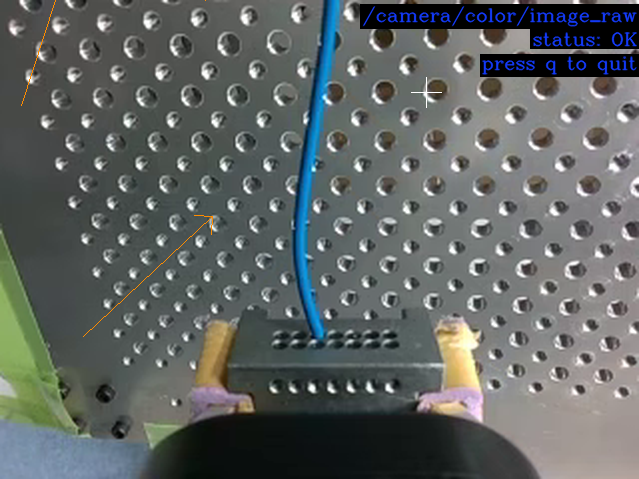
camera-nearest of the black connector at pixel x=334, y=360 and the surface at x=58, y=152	the black connector at pixel x=334, y=360
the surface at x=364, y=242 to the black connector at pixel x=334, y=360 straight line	17 cm
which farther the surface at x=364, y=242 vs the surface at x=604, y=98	the surface at x=364, y=242
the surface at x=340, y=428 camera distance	8 cm
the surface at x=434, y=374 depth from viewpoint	11 cm
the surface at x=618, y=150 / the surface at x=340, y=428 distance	19 cm
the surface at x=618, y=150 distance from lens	23 cm
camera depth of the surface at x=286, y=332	12 cm
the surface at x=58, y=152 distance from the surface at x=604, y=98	23 cm
